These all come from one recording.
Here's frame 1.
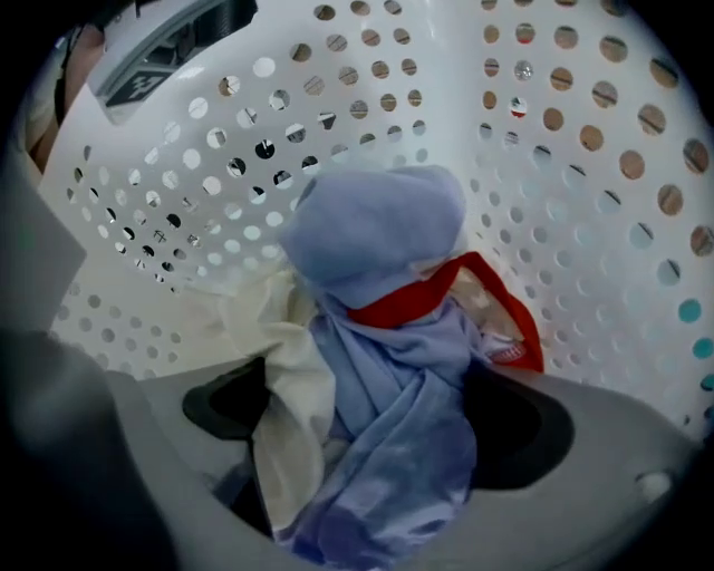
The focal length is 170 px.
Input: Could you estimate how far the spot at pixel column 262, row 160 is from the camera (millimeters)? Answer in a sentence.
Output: The camera is 66 millimeters from the spot at pixel column 262, row 160.
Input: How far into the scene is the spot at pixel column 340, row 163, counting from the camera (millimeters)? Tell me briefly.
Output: About 78 millimeters.
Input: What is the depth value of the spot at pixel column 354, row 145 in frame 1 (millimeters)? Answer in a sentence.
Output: The camera is 73 millimeters from the spot at pixel column 354, row 145 in frame 1.
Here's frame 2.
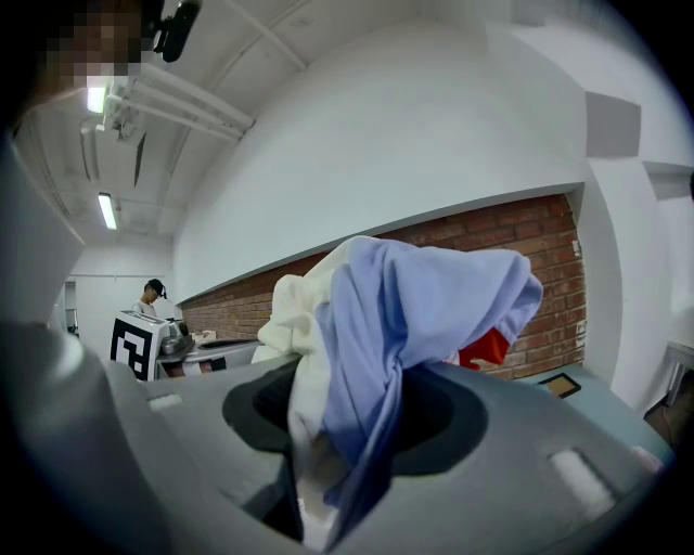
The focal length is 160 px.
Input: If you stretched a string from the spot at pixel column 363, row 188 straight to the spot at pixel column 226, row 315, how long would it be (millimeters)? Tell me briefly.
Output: The distance is about 1706 millimeters.
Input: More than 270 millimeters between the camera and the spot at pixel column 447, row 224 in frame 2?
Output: Yes
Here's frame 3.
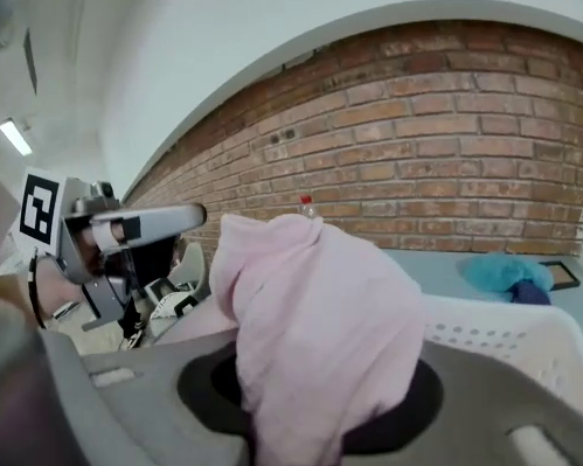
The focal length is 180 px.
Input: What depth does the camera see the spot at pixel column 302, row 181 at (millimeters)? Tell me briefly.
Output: Approximately 656 millimeters.
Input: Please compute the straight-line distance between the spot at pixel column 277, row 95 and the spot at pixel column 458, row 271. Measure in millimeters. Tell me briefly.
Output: It's about 826 millimeters.
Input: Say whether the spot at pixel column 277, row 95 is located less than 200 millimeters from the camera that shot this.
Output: No
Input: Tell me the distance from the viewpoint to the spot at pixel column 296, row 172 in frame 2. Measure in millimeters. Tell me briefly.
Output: It's 739 millimeters away.
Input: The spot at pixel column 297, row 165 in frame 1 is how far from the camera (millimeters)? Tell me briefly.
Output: 73 millimeters from the camera.
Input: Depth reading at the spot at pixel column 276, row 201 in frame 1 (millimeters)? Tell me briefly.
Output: About 83 millimeters from the camera.
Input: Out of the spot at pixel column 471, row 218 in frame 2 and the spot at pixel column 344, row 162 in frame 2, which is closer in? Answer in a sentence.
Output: The spot at pixel column 471, row 218 in frame 2 is closer.
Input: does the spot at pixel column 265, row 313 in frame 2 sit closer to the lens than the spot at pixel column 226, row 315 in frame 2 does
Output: Yes
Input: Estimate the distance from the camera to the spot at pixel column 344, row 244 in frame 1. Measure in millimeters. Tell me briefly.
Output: Depth: 94 millimeters.
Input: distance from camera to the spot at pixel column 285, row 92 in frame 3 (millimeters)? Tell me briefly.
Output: I'd say 532 millimeters.
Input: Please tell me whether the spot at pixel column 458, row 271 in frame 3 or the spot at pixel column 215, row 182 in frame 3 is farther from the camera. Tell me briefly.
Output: That's the spot at pixel column 215, row 182 in frame 3.
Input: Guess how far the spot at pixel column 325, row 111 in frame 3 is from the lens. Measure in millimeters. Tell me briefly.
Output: Somewhere near 497 millimeters.
